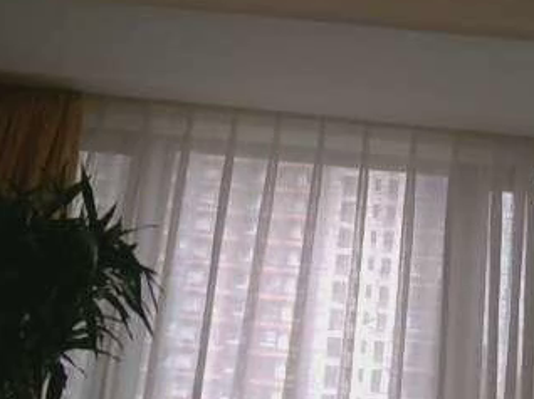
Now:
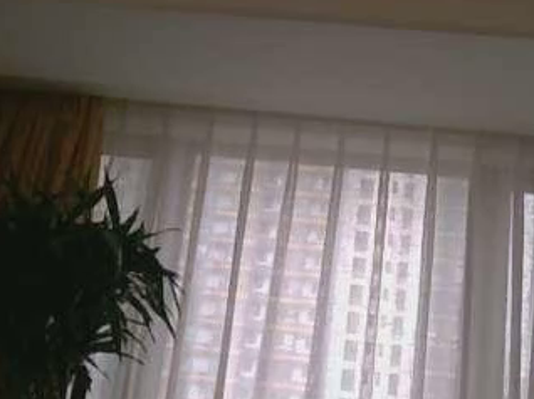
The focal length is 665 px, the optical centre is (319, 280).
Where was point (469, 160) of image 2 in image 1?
[448, 158]
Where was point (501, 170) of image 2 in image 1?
[479, 168]
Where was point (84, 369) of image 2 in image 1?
[60, 366]
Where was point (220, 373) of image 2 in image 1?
[199, 369]
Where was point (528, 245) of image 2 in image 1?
[505, 243]
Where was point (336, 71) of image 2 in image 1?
[316, 68]
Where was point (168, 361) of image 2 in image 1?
[146, 357]
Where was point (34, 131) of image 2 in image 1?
[11, 126]
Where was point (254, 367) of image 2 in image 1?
[234, 364]
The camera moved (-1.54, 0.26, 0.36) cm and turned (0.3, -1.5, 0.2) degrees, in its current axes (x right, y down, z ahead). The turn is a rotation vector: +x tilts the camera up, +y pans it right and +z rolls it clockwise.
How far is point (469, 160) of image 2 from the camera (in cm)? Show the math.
Match in image 1: (448, 158)
Lens distortion: small
Corrected for the turn = (448, 158) rotated by (-0.3, 1.5, -0.2) degrees = (466, 160)
Shift in x = 466 − 469 = -3 px, too small to triangulate
Depth by eye ≈ 281.3 cm
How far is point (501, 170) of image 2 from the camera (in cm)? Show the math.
Match in image 1: (479, 168)
Lens distortion: small
Corrected for the turn = (479, 168) rotated by (-0.3, 1.5, -0.2) degrees = (497, 170)
Shift in x = 497 − 501 = -4 px, too small to triangulate
Depth by eye ≈ 280.6 cm
